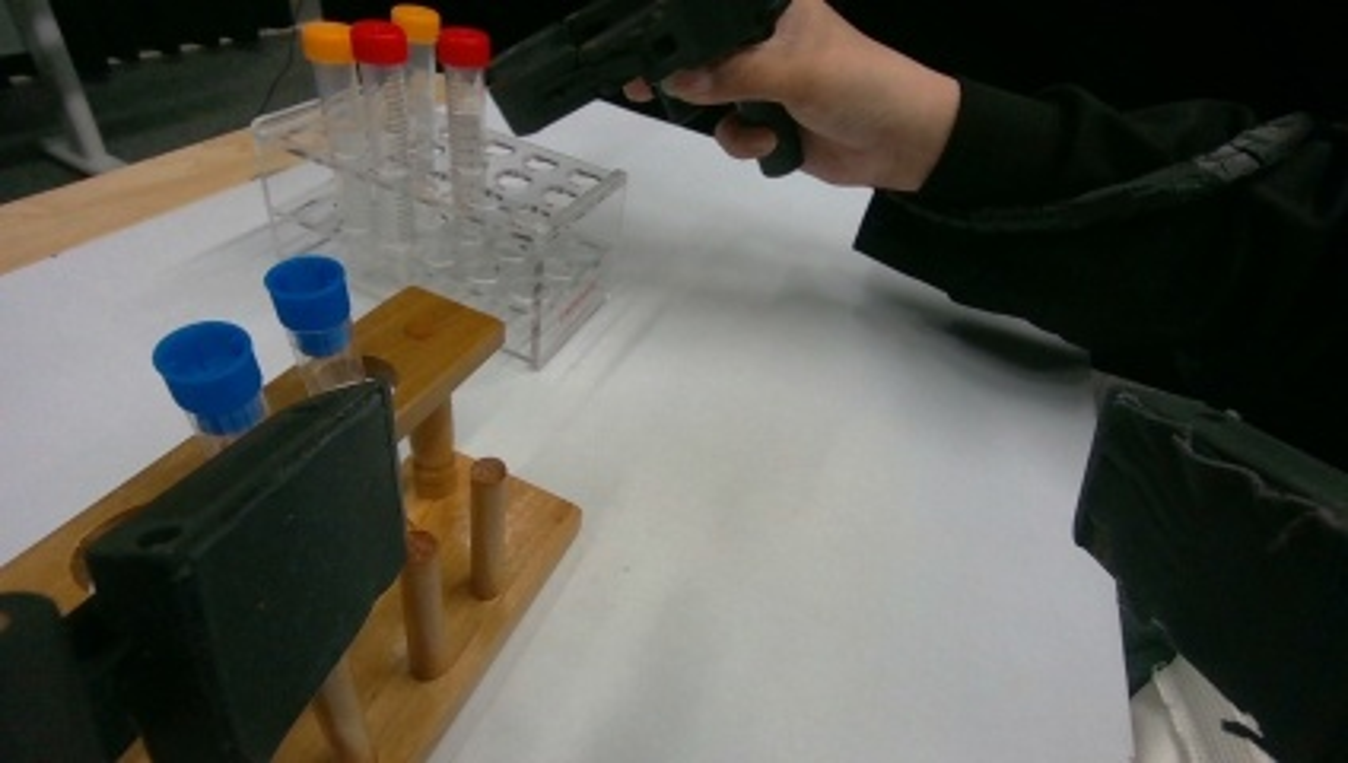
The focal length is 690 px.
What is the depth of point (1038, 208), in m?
0.325
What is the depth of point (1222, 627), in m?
0.069
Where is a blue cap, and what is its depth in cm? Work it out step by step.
Location: (208, 370)
Edges: (188, 324), (232, 412)
Size in pixels = sqrt((232 - 188)^2 + (412 - 324)^2) = 98 px
True size ≈ 1.9 cm
Depth = focal length * true size / size in pixels = 690 * 1.9 / 98 = 13.4 cm
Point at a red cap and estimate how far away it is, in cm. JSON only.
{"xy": [376, 36], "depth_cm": 26.7}
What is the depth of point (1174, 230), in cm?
31.1
